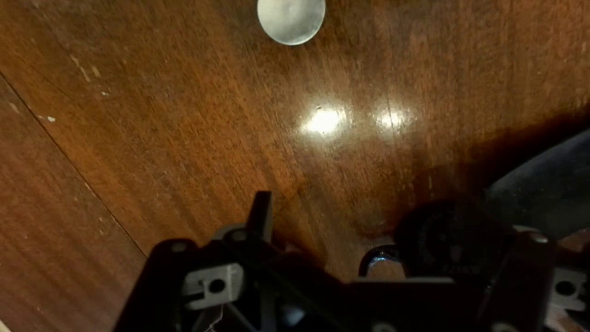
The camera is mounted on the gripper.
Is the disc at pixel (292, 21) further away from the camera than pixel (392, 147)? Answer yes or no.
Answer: No
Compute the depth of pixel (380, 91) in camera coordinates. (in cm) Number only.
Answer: 24.7
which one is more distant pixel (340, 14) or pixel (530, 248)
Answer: pixel (340, 14)
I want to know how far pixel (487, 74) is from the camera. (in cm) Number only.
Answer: 24.1
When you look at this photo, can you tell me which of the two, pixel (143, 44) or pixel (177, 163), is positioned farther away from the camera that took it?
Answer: pixel (177, 163)
